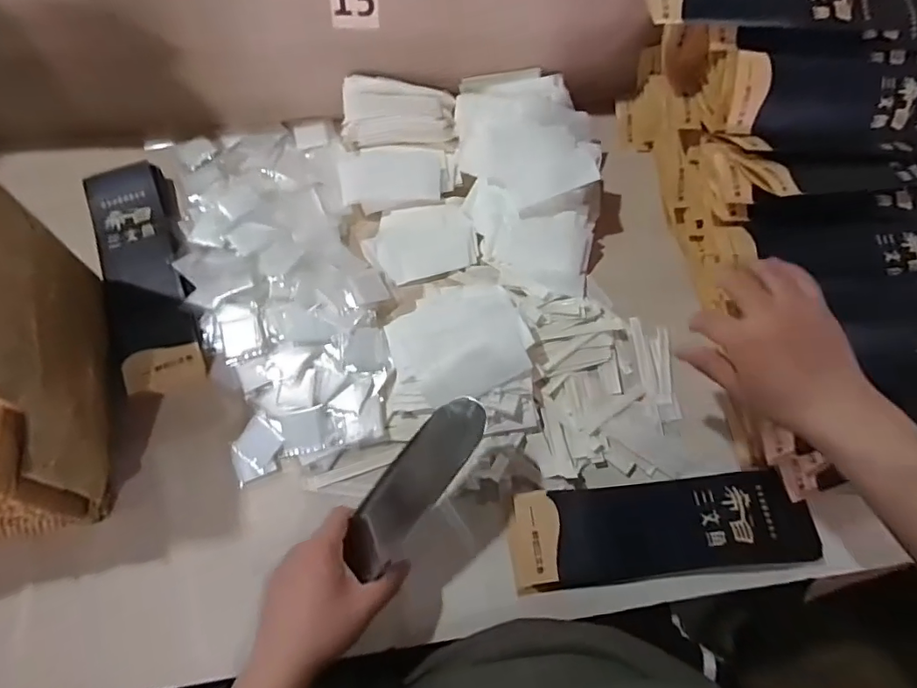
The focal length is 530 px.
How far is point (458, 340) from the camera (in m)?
0.521
